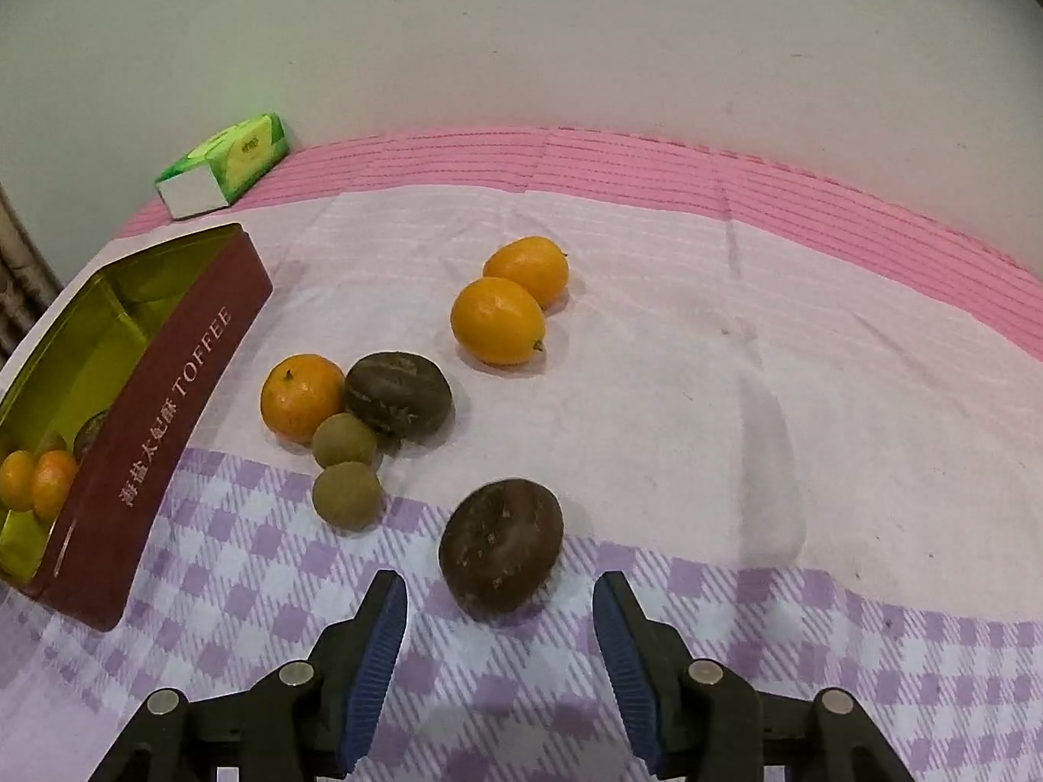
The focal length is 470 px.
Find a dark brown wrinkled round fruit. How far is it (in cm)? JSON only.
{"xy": [499, 548], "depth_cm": 12.8}
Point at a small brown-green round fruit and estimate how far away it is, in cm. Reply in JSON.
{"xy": [346, 492], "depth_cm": 15.4}
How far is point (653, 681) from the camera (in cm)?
7.5
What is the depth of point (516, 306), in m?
0.181
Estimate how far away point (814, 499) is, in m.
0.153
